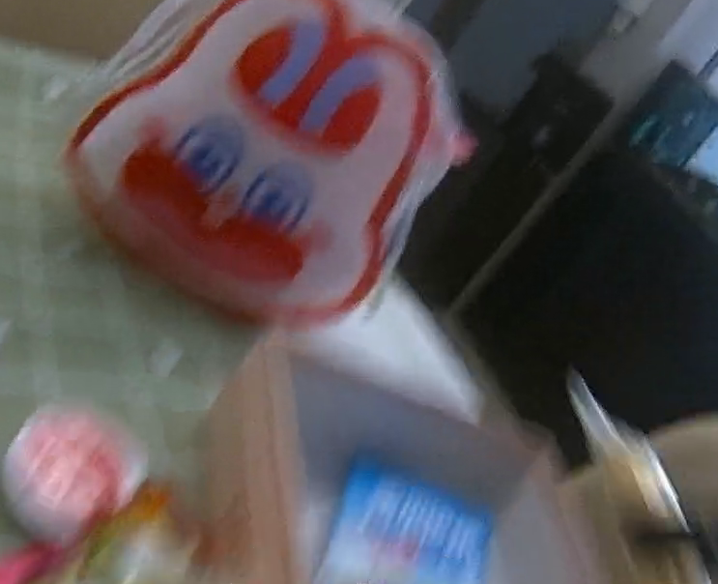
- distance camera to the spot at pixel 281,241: 42.6 cm
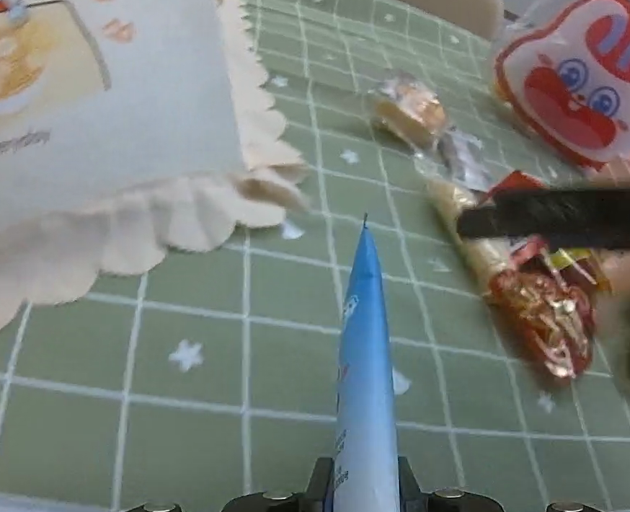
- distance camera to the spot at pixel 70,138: 22.8 cm
